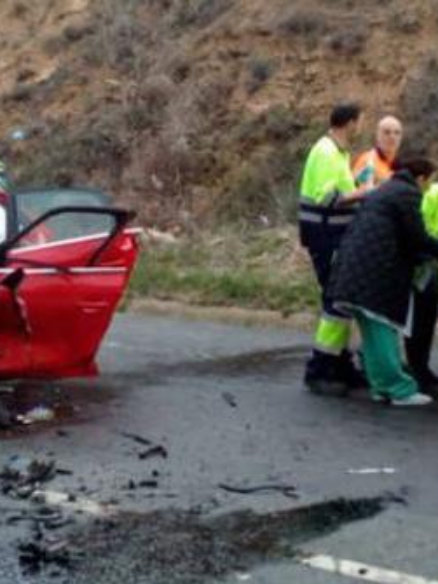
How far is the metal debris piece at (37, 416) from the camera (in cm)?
854.7
